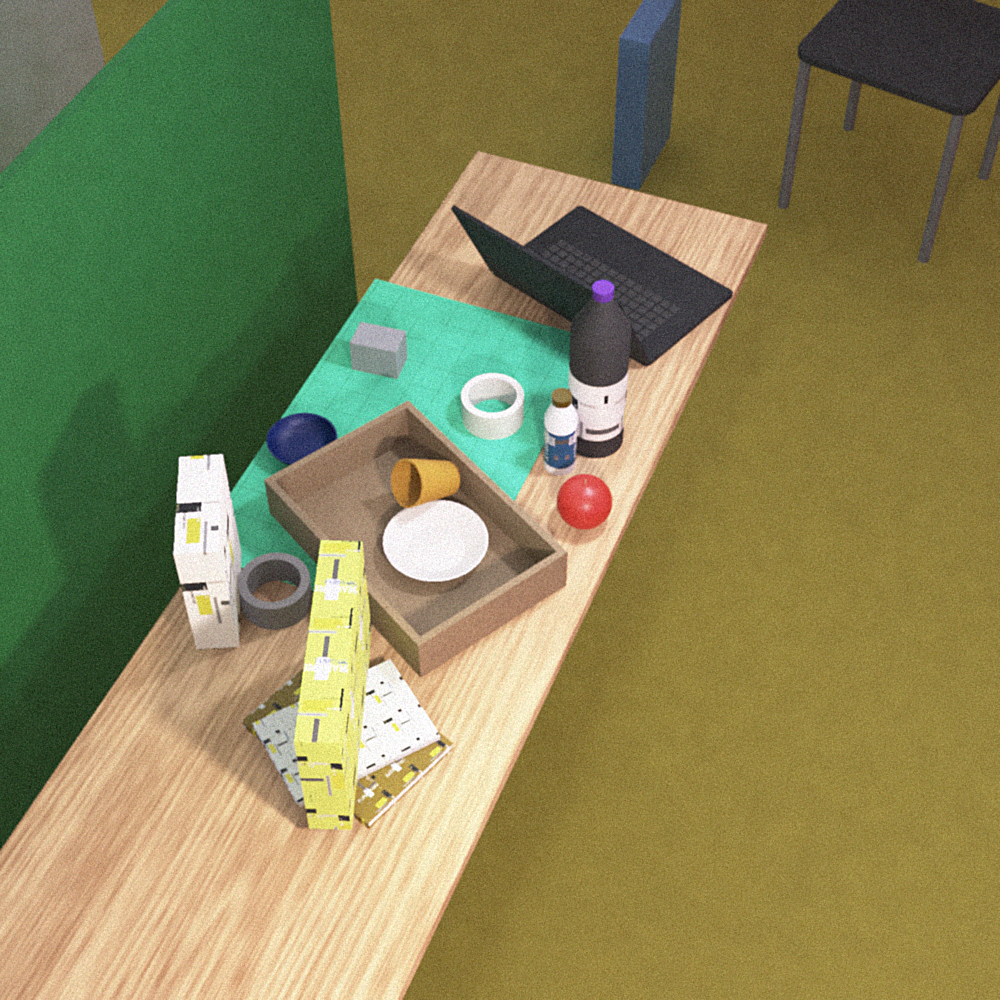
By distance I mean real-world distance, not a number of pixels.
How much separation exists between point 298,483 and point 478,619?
1.223 ft

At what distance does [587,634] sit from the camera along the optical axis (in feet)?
10.953

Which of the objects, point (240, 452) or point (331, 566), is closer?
point (331, 566)

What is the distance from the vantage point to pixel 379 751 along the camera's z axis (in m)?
2.190

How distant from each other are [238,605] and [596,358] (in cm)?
62.0

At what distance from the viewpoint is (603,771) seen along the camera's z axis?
313.1 centimetres

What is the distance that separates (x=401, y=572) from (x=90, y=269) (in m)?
0.647

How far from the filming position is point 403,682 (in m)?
2.261

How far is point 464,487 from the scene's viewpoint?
2.497 m

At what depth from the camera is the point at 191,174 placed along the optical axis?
105.31 inches

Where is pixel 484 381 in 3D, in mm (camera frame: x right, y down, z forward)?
(-24, -185, 2608)

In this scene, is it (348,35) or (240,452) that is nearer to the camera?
(240,452)

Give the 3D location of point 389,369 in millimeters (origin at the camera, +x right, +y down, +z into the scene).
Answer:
(-176, -208, 2661)

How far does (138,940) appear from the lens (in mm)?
2044

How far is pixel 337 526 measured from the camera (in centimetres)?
246.8

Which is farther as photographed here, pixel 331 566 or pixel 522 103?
pixel 522 103

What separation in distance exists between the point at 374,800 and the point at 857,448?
1.852 m

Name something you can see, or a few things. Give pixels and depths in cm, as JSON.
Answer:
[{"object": "bottle", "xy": [599, 372], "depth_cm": 242.0}, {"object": "box", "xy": [334, 686], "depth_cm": 201.2}]
